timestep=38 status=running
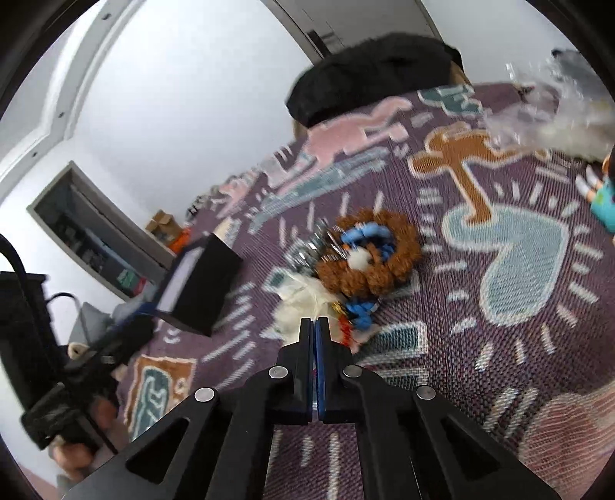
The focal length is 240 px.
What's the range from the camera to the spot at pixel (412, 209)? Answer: 20.5 cm
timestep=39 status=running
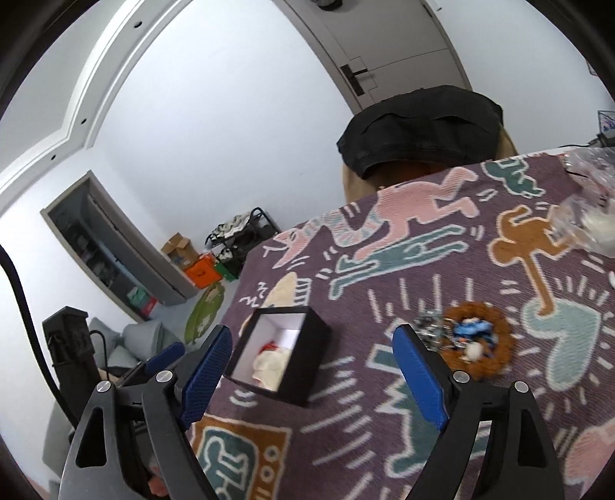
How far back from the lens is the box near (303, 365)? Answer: 25.9 cm
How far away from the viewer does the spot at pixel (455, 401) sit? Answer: 6.1 cm
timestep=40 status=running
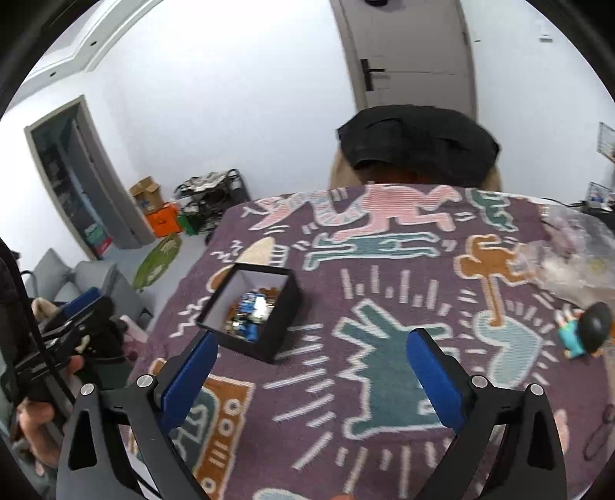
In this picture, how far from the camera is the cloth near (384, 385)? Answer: 23.3 cm
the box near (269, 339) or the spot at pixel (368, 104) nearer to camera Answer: The box near (269, 339)
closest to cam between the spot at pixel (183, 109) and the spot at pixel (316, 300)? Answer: The spot at pixel (316, 300)
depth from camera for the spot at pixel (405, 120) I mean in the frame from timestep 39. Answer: 51.2 cm
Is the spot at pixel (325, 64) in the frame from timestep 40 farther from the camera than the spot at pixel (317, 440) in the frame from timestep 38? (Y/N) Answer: Y
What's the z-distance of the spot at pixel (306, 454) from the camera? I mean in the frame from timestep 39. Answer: 20.2 cm
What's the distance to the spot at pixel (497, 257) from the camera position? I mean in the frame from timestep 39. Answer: 24.2 cm
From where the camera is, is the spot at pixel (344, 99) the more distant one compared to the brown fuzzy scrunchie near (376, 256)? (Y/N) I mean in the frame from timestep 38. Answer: Y
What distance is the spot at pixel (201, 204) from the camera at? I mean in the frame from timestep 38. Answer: 187.0 cm
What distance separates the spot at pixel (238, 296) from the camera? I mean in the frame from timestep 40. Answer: 36.1 cm
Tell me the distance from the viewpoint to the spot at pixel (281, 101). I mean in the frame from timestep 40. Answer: 138.6 cm
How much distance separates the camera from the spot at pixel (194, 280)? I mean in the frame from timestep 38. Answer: 25.2 cm
